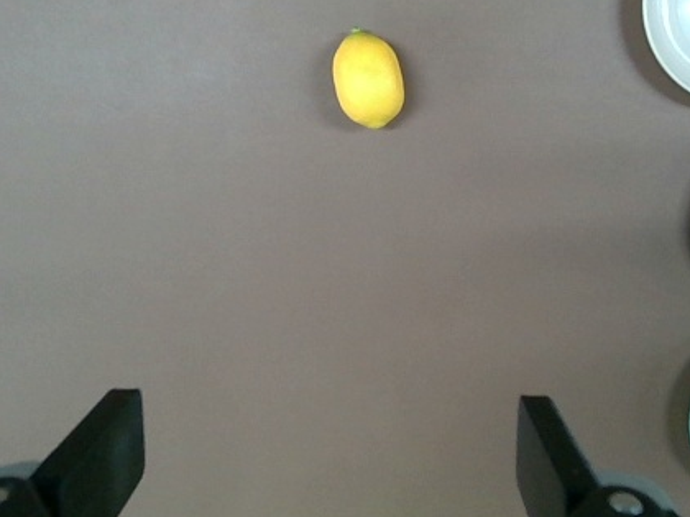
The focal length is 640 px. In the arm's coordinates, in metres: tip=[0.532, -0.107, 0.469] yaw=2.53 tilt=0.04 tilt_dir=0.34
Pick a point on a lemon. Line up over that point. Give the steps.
Lemon: at (368, 76)
Spot straight below the gripper: (371, 192)
Error right in the image: about 0.000 m
Error up in the image: about 0.111 m
Image right, in the arm's axes = (cos(yaw), sin(yaw)) = (cos(2.53), sin(2.53)) = (-0.819, 0.574)
Image up, in the arm's axes = (-sin(yaw), cos(yaw)) = (-0.574, -0.819)
Move = error right * image right + error up * image up = 0.000 * (-0.819, 0.574) + 0.111 * (-0.574, -0.819) = (-0.064, -0.091) m
Goal = tip + move = (0.532, -0.107) + (-0.064, -0.091) = (0.468, -0.198) m
Length of the move = sqrt((-0.064)^2 + (-0.091)^2) = 0.111 m
Lined up to begin with (within 0.02 m)? 0.111 >= 0.02, so no
